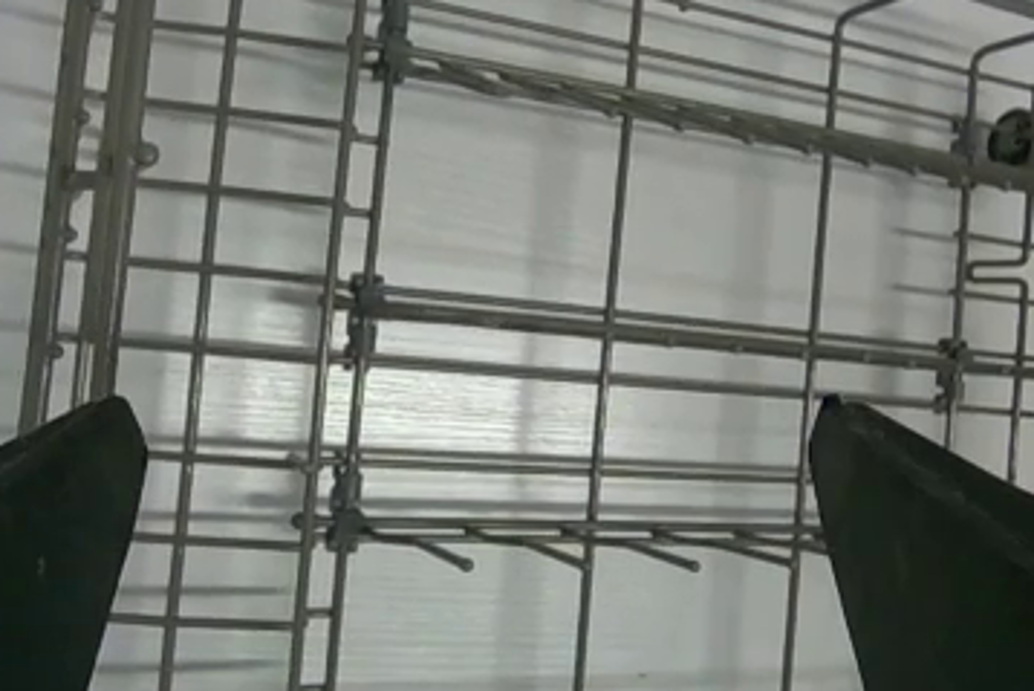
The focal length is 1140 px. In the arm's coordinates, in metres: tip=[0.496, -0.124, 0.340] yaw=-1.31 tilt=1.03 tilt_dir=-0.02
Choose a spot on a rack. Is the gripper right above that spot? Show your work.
Rack: pixel (602, 452)
Going straight down, the gripper lands at: (149, 403)
Gap right in the picture ≈ 0.195 m
Gap up in the picture ≈ -0.024 m
Picture right, in the arm's axes = (cos(yaw), sin(yaw)) = (cos(-1.31), sin(-1.31)) = (0.258, -0.966)
Picture up, in the arm's axes = (-sin(yaw), cos(yaw)) = (0.966, 0.258)
Move = gap right * picture right + gap up * picture up = 0.195 * (0.258, -0.966) + (-0.024) * (0.966, 0.258) = (0.027, -0.195) m
New position = tip + move = (0.496, -0.124) + (0.027, -0.195) = (0.523, -0.319) m
Distance to move = sqrt(0.027^2 + (-0.195)^2) = 0.197 m
Lined up (within 0.02 m)? 0.197 >= 0.02, so no
